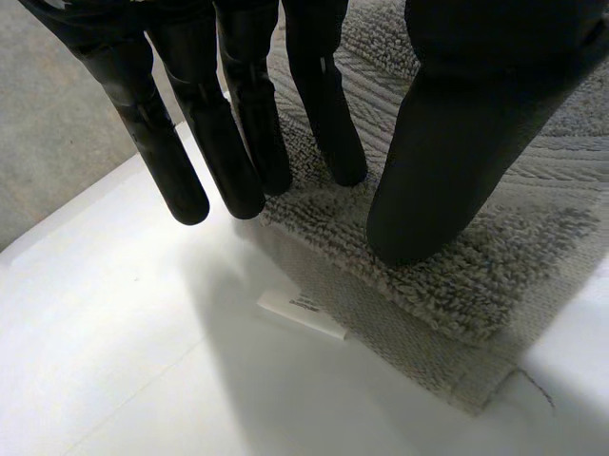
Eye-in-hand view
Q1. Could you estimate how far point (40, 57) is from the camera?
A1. roughly 51.9 centimetres

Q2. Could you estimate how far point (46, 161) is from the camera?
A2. roughly 56.0 centimetres

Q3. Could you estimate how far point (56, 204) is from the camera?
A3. roughly 58.4 centimetres

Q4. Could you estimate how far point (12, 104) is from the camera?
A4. roughly 52.2 centimetres

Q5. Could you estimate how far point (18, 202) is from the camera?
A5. roughly 56.2 centimetres

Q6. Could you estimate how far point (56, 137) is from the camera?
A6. roughly 55.7 centimetres

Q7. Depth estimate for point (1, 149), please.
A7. roughly 53.2 centimetres

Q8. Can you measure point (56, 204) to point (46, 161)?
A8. roughly 6.9 centimetres

